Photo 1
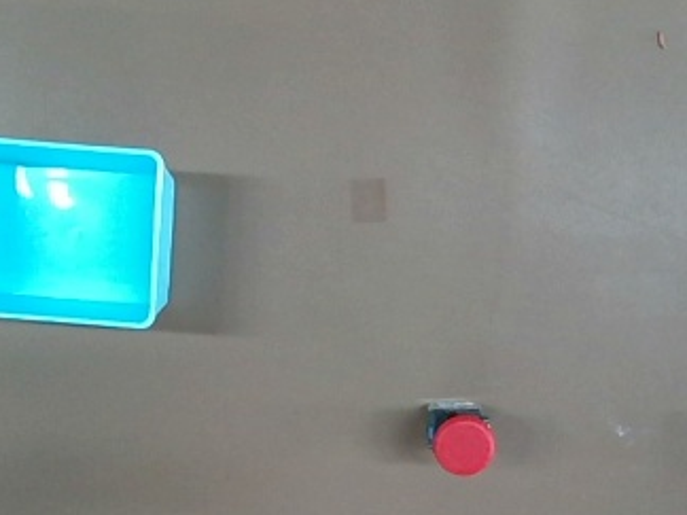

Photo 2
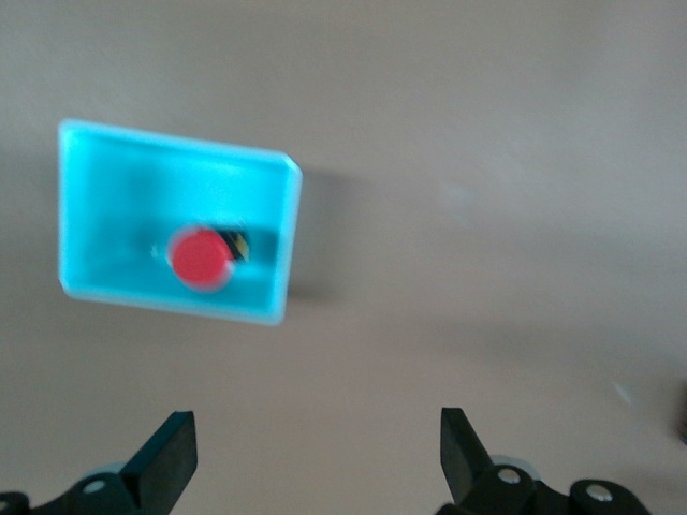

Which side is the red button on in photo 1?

Right

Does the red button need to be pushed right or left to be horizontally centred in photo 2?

Right

